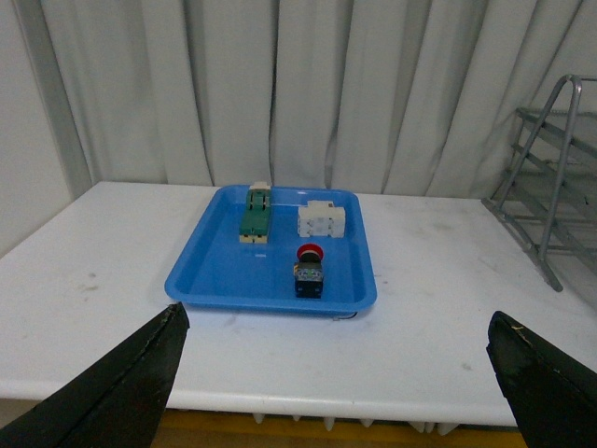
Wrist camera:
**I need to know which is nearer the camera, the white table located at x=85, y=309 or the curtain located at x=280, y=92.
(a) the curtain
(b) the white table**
(b) the white table

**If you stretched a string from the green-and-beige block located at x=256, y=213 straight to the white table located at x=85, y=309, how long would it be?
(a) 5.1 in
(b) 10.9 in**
(b) 10.9 in

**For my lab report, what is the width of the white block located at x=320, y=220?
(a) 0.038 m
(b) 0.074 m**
(b) 0.074 m

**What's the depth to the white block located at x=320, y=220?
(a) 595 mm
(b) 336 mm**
(a) 595 mm

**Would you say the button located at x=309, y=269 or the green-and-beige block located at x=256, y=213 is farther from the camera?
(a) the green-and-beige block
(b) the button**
(a) the green-and-beige block

